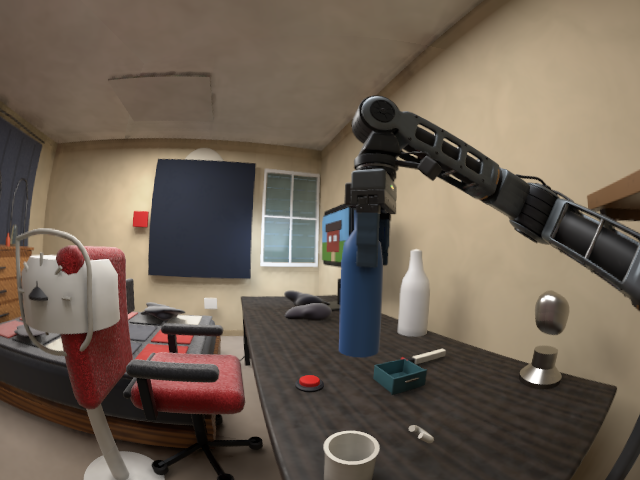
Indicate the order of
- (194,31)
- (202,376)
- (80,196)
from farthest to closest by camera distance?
(80,196), (194,31), (202,376)

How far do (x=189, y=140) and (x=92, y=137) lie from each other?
5.514ft

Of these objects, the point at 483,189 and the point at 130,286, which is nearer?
the point at 483,189

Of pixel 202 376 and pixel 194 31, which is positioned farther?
pixel 194 31

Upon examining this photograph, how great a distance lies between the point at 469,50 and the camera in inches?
46.23

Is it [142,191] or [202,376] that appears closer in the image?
[202,376]

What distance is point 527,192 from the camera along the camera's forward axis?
0.364m

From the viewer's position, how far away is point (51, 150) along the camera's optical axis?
2384 mm

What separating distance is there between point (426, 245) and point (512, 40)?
57.65 inches

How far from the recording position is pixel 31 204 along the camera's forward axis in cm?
208.8

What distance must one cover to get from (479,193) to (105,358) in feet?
4.229

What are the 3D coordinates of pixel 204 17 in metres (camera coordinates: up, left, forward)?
(1.581, 0.821, 1.243)

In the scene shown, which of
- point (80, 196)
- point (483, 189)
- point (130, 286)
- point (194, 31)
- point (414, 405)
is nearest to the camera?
point (483, 189)

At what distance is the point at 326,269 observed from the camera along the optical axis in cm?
358.4

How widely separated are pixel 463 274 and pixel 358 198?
1.313m

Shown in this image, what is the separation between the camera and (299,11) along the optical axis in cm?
129.7

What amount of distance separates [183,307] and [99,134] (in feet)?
9.537

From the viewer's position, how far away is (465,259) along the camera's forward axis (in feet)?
4.462

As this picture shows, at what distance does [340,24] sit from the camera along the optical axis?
1423mm

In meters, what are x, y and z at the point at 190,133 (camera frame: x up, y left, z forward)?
(1.505, 1.830, 3.161)

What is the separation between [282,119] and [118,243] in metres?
2.852

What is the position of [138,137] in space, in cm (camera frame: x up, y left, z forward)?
(153.2, 271.2, 302.8)

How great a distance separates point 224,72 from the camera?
1950 millimetres
